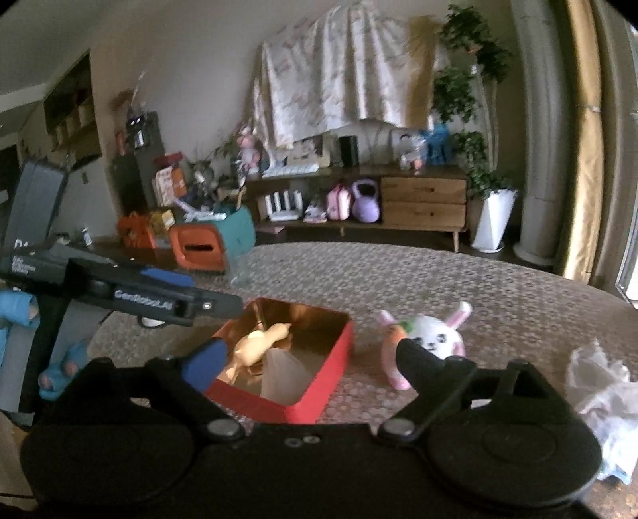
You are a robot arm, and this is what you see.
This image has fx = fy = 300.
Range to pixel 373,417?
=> roughly 1.1 feet
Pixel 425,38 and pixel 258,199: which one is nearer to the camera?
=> pixel 425,38
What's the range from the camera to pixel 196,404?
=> roughly 0.2 feet
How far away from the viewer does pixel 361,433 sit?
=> roughly 0.2 feet
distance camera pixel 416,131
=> roughly 5.5 feet
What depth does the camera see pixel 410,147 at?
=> roughly 5.2 feet
